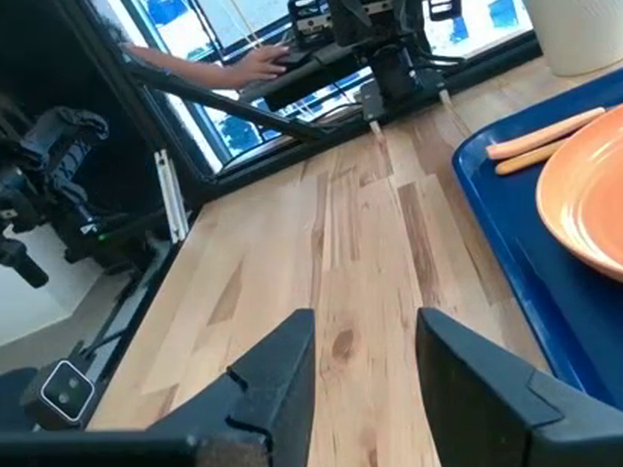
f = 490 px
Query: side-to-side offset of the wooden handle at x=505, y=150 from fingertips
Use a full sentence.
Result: The horizontal offset in the image from the tool tip to the wooden handle at x=505, y=150 is 16 cm right.
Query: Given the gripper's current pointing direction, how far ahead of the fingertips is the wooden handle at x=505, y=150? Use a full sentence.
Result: The along-axis distance from the fingertips to the wooden handle at x=505, y=150 works out to 38 cm.
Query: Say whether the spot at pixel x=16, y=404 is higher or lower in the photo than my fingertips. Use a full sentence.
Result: The spot at pixel x=16, y=404 is lower in the photo.
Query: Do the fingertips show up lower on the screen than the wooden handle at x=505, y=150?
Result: Yes.
